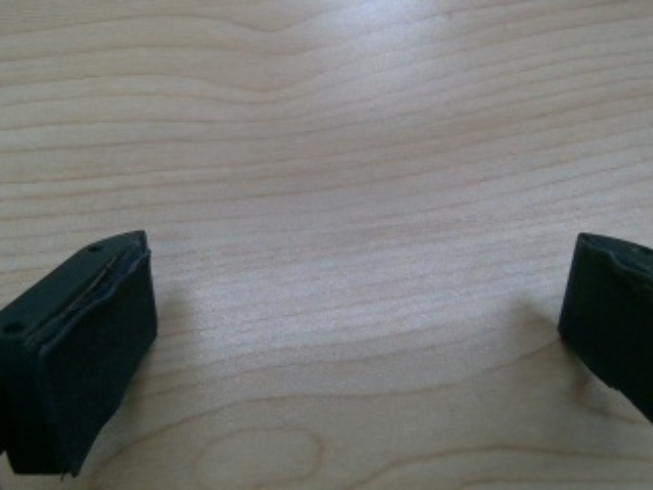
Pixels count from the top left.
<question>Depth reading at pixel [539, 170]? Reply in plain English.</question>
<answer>Somewhere near 12.0 centimetres.</answer>
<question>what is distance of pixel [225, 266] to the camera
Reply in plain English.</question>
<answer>Close to 10.5 centimetres.</answer>
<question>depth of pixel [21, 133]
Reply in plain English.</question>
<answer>It's about 12.0 centimetres away.</answer>
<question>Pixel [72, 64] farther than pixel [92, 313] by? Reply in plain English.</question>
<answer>Depth difference is 6.5 centimetres.</answer>
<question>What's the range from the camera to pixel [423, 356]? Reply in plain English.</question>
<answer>It's 9.8 centimetres away.</answer>
